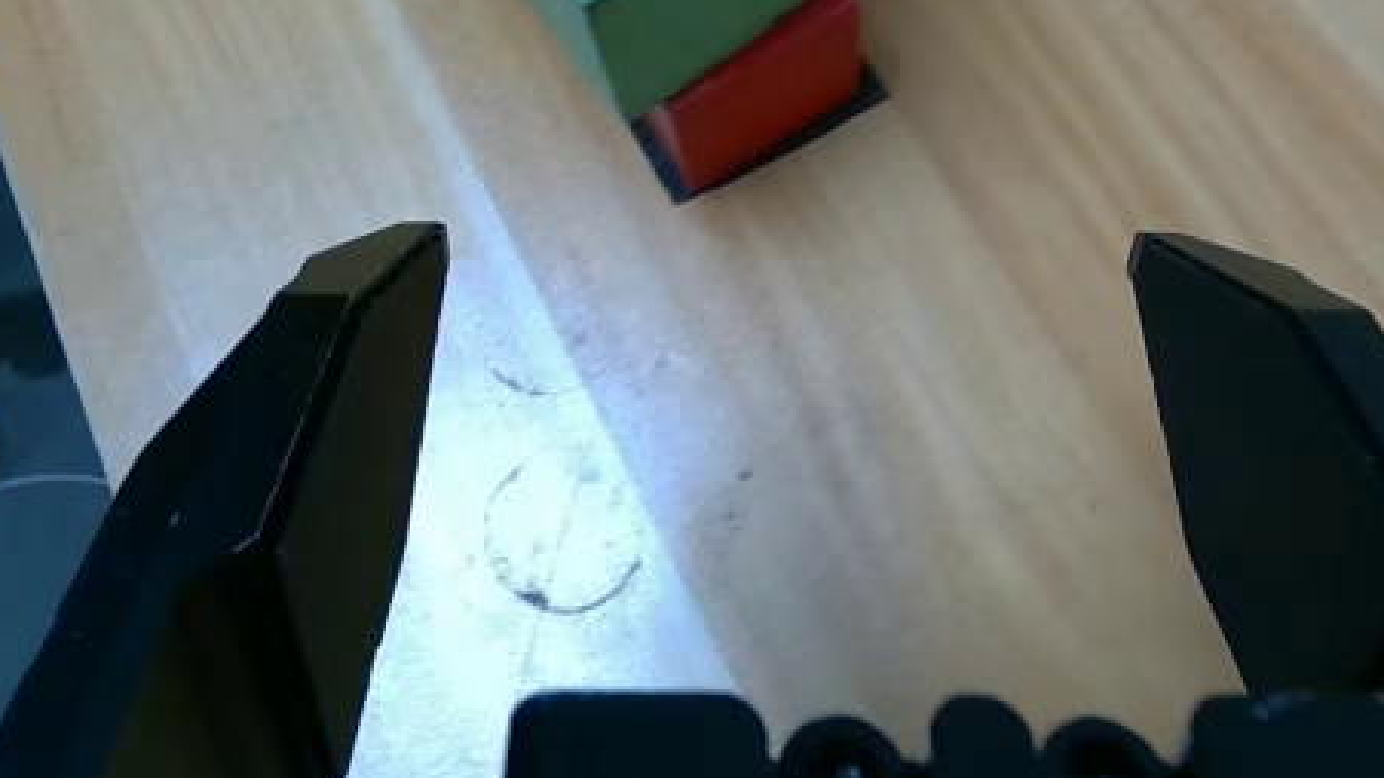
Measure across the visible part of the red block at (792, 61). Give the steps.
Real span ≈ 4.6 cm
Opposite edges: (681, 175), (853, 0)
Span in the image = √((853 − 681)² + (175 − 0)²) = 245 px
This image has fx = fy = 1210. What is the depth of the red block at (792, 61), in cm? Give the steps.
Depth = focal length × real span ÷ span in the image = 1210 × 4.6 ÷ 245 = 22.7 cm
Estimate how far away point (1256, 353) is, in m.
0.102
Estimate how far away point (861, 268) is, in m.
0.233
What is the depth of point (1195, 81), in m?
0.239
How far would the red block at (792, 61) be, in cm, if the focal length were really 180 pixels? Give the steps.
Depth = focal length × real span ÷ span in the image = 180 × 4.6 ÷ 245 = 3.4 cm
